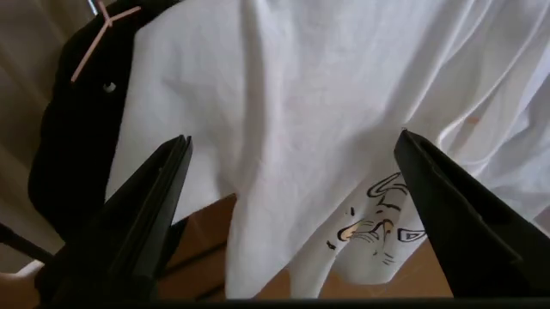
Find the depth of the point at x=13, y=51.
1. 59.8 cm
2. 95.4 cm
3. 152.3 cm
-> 1.
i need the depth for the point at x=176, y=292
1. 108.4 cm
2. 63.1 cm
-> 1.
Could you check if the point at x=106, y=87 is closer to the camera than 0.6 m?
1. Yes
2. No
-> 1.
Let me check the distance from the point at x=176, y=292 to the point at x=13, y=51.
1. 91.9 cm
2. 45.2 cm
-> 1.
